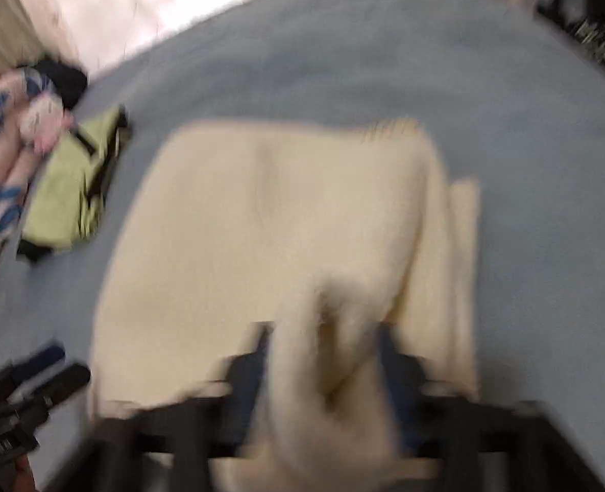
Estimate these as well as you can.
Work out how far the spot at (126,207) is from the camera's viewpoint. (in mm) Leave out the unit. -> 392
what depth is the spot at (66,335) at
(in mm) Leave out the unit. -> 320
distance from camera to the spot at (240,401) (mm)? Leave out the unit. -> 74
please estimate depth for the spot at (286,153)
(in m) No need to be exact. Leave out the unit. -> 0.25
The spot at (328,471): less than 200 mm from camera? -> yes
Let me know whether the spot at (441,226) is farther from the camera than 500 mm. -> no
